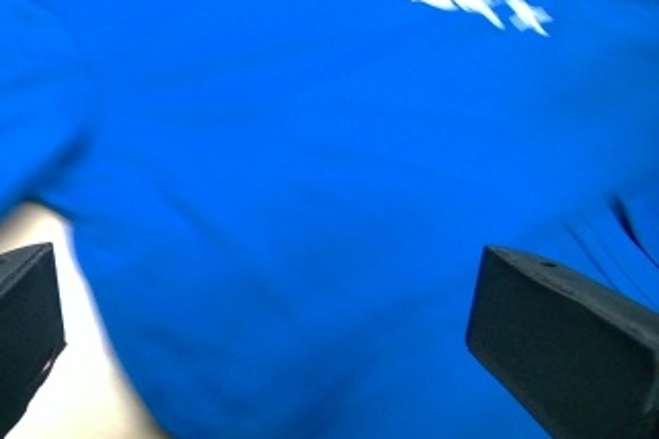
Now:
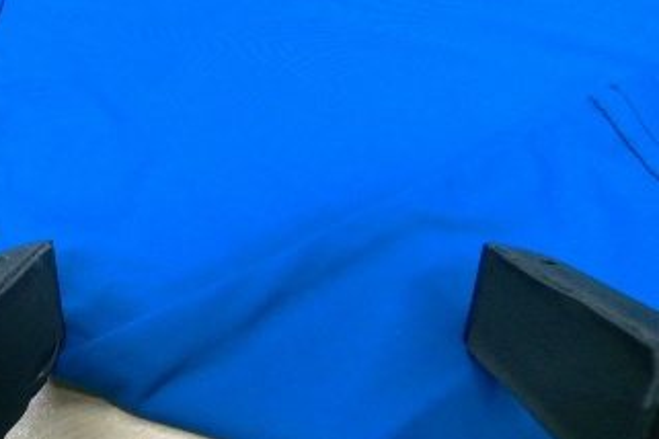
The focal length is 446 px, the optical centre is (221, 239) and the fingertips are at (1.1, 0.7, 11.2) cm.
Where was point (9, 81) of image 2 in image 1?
[116, 187]
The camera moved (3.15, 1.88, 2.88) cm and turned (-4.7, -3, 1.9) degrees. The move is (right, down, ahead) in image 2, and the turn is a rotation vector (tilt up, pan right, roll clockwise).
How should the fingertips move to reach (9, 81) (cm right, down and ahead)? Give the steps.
In image 1: (116, 187)
Lens distortion: small
Corrected for the turn = (116, 187) rotated by (4.7, 3, -1.9) degrees = (137, 153)
Disparity in x = 137 − 9 = 128 px
Pixels from centre = 137 − 221 = -84 px
Depth = (focal length × move right − pixels from centre × move ahead) ÷ disparity = (446 × 3.15 − (-84) × 2.88) ÷ 128 = (1404.9 − (-241.92)) ÷ 128 = 1646.82 ÷ 128 = 12.9 cm
Right of the camera = (x − centre x) × depth ÷ focal length = (9 − 221) × 12.9 ÷ 446 = -6.1 cm
Down from the camera = (y − centre y) × depth ÷ focal length = (81 − 239) × 12.9 ÷ 446 = -4.6 cm
From the fingertips = (right, down, depth) − fingertips = (-6.1, -4.6, 12.9) − (1.1, 0.7, 11.2) = (-7.2, -5.3, 1.7) cm
Would the fingertips close on that exact spot? no
